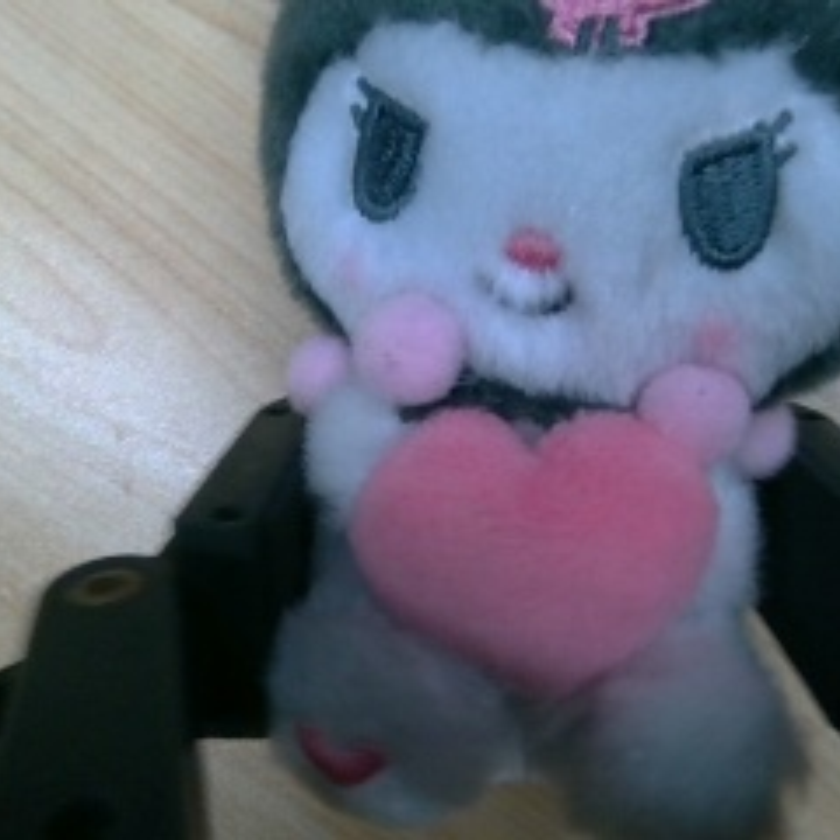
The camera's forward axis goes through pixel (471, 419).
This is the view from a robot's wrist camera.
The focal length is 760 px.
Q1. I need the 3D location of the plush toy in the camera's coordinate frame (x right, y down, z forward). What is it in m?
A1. (0.011, -0.017, 0.059)

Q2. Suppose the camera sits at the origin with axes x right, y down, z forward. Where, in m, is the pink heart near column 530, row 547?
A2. (0.004, 0.009, 0.054)

